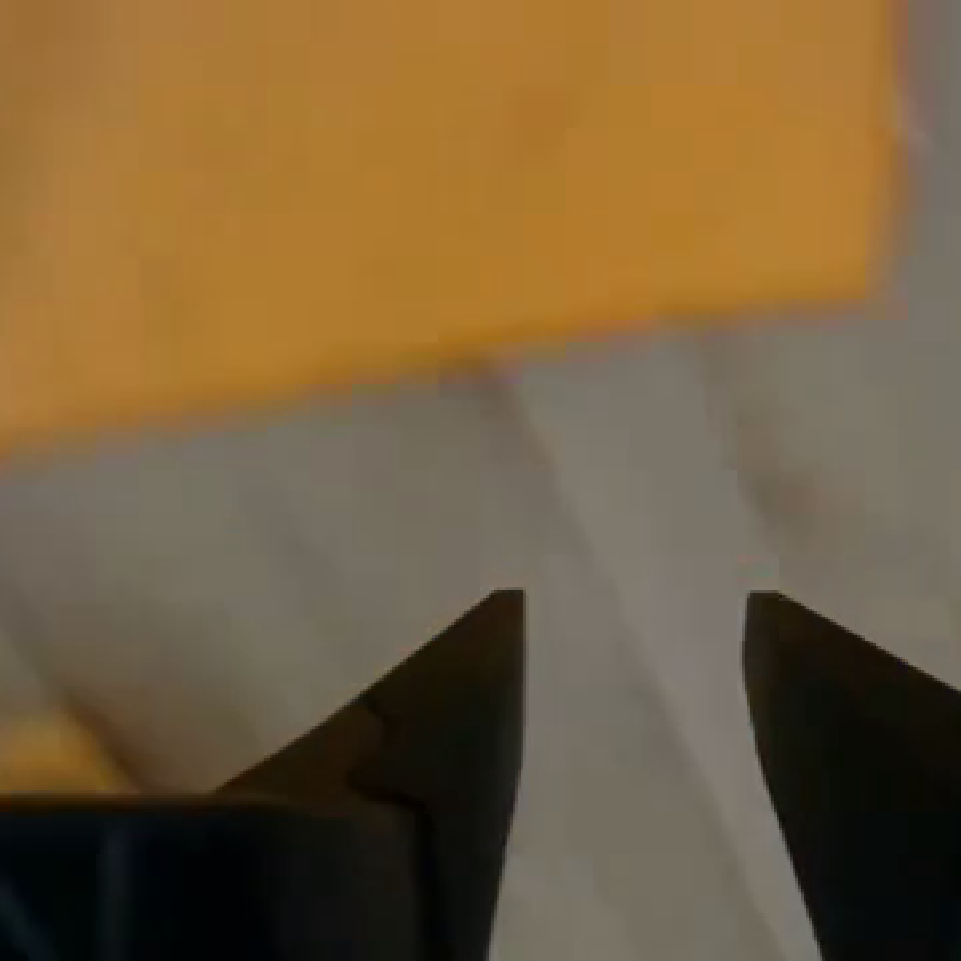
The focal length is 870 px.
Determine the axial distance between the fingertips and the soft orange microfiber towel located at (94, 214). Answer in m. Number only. 0.098
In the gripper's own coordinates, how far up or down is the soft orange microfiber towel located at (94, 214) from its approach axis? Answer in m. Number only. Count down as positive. -0.048
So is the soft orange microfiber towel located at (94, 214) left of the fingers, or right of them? left
